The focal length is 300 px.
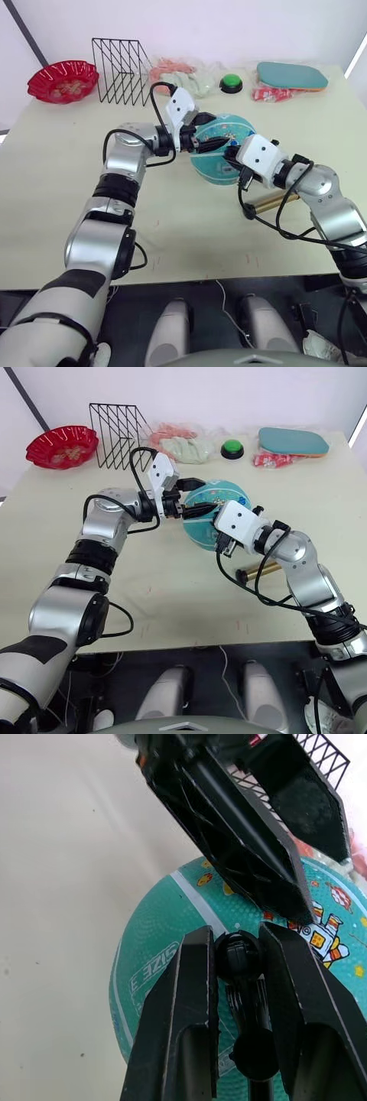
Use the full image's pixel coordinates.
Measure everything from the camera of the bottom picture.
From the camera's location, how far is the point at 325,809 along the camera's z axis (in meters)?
0.148

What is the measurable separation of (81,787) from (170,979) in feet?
1.203

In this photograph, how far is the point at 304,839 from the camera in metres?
0.161

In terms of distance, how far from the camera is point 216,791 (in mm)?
106

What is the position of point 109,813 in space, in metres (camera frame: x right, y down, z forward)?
(-0.089, -0.123, 0.364)

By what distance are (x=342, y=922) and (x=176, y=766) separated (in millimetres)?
88

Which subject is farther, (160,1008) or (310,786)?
(310,786)

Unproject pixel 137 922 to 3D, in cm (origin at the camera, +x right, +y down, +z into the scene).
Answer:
(-2.0, 0.3, 13.4)

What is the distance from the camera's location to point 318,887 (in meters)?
0.125

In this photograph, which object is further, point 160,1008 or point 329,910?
point 329,910

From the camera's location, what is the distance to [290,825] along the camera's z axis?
164mm

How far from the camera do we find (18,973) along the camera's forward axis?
213 mm

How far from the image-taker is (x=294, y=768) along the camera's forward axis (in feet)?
0.495

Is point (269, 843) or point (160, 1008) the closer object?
point (160, 1008)

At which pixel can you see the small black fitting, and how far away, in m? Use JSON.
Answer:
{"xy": [239, 958], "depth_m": 0.089}

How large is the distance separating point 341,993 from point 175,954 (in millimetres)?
41

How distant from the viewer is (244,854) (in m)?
0.104

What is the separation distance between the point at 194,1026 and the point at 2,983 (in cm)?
19.0
